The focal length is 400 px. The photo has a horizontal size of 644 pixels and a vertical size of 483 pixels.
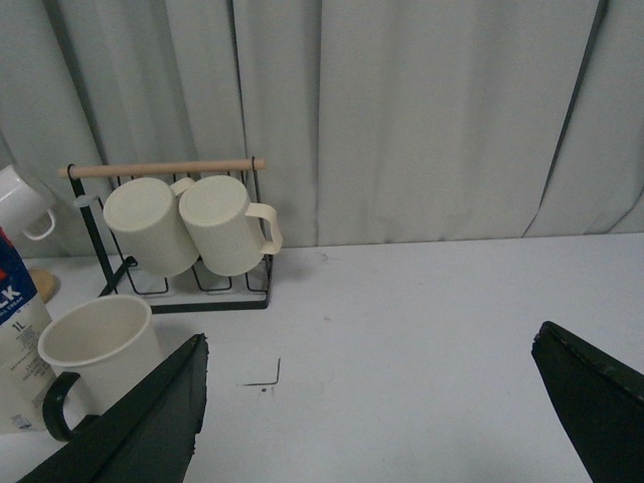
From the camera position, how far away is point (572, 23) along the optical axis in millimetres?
454

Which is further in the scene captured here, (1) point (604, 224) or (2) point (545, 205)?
(1) point (604, 224)

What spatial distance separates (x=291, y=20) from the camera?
0.445 meters

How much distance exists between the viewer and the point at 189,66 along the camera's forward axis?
1.523 feet

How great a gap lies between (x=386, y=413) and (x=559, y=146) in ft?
1.411

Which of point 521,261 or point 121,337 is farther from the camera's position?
point 521,261

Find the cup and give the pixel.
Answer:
(96, 351)

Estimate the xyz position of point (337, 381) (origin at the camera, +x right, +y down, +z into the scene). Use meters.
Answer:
(0.015, 0.141, 0.417)

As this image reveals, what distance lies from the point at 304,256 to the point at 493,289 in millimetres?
279

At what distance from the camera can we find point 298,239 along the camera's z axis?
638 mm

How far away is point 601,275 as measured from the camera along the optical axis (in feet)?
1.855

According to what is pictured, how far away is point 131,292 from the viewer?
554 millimetres

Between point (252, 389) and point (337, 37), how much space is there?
0.396 metres

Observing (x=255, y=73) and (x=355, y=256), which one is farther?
(x=355, y=256)

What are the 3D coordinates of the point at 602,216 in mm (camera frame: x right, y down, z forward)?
(445, -47, 632)

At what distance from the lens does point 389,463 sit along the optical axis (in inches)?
13.36

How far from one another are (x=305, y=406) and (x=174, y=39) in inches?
16.54

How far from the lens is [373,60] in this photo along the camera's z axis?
46.8 centimetres
